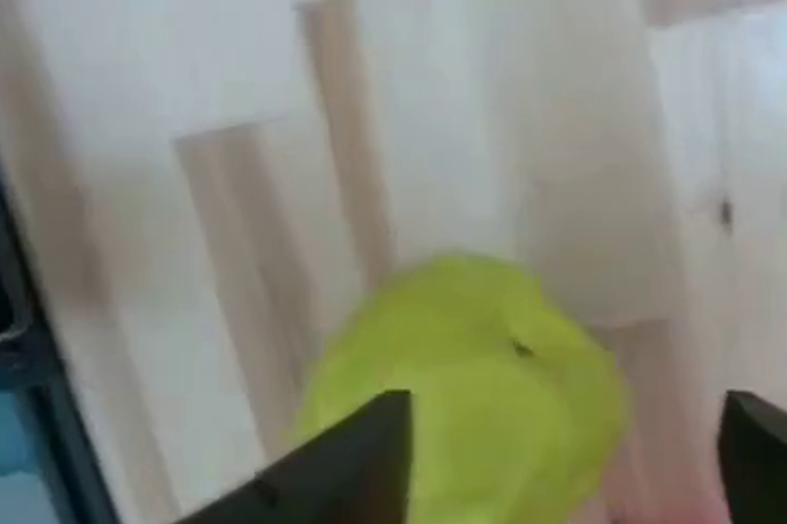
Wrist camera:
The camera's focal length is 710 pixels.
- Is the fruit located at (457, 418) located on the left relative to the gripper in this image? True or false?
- true
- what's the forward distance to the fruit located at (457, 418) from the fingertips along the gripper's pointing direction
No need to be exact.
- 1 in
